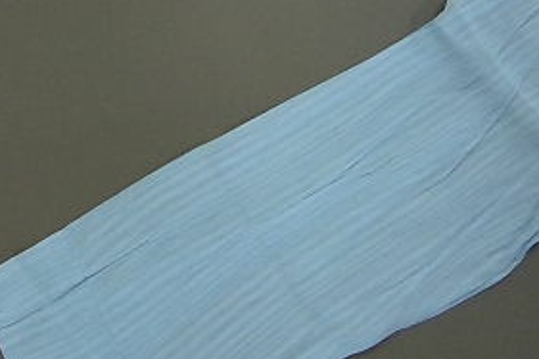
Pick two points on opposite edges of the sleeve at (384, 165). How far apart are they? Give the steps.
Actual size: about 13.2 cm
Edges: (326, 82), (473, 293)
Size in the image = sqrt((473 - 326)^2 + (293 - 82)^2) = 257 px
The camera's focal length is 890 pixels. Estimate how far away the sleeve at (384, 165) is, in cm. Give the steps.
Distance = focal length * actual size / size in the image = 890 * 13.2 / 257 = 45.7 cm
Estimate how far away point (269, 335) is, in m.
0.433
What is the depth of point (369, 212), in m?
0.461
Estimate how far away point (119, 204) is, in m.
0.438
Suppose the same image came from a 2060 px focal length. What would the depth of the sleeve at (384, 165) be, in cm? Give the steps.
Distance = focal length * actual size / size in the image = 2060 * 13.2 / 257 = 105.8 cm
